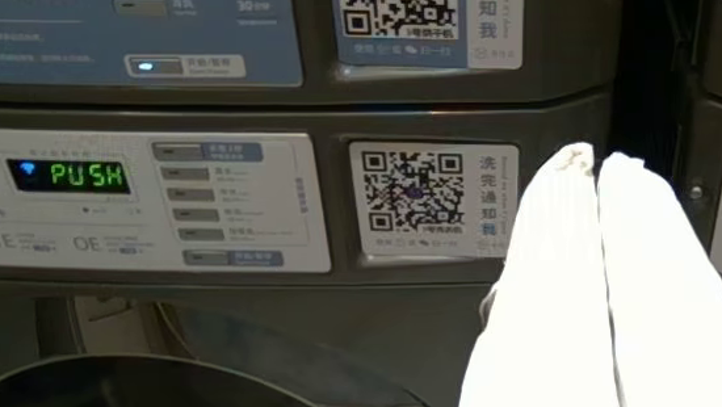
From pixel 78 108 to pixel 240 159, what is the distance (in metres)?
0.09

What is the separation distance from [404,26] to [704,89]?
175mm

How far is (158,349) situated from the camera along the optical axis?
2.136 feet

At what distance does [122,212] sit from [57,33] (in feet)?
0.39

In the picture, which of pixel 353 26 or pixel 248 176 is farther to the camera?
pixel 248 176

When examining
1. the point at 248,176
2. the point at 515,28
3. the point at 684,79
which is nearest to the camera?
the point at 515,28

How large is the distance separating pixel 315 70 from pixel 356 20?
3.7 centimetres

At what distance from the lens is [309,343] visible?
0.62 meters

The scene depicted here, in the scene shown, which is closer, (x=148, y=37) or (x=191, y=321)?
(x=148, y=37)

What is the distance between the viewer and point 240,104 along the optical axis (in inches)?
19.91

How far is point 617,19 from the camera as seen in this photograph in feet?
1.53

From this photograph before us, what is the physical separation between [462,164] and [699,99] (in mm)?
144

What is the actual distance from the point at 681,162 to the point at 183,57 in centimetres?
29.7

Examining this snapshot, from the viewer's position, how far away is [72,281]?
0.60 m

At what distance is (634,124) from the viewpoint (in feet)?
1.78

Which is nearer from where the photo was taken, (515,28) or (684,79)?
(515,28)

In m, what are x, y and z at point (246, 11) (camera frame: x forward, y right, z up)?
(0.464, -0.056, 0.098)

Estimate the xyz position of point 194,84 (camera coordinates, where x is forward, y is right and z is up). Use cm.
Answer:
(49.6, -8.7, 6.4)

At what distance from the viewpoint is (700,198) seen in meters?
0.51

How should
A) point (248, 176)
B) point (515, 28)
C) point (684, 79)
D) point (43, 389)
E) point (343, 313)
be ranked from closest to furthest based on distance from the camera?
1. point (515, 28)
2. point (684, 79)
3. point (248, 176)
4. point (343, 313)
5. point (43, 389)

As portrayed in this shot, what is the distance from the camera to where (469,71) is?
1.551ft

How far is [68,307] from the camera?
0.64 meters

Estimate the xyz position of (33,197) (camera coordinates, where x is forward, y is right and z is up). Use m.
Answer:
(0.565, -0.194, 0.003)
